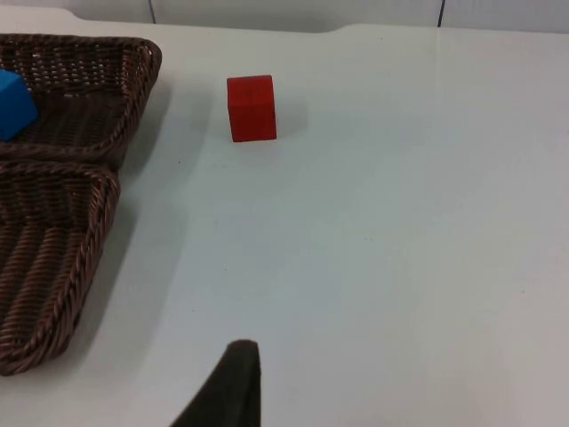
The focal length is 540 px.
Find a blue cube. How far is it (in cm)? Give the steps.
Position in the image: (19, 111)
Edges: (19, 75), (19, 132)
Size in the image = 132 − 75 = 57 px
True size ≈ 5.9 cm
Distance = focal length × true size ÷ size in the image = 540 × 5.9 ÷ 57 = 55.9 cm
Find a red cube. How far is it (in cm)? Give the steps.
Position in the image: (250, 93)
Edges: (249, 76), (253, 139)
Size in the image = √((253 − 249)² + (139 − 76)²) = 63 px
True size ≈ 6.6 cm
Distance = focal length × true size ÷ size in the image = 540 × 6.6 ÷ 63 = 56.6 cm
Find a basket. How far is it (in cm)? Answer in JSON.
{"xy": [56, 205], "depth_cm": 48.8}
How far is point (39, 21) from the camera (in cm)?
76.6
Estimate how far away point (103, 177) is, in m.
0.461
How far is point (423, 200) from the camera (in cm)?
52.1
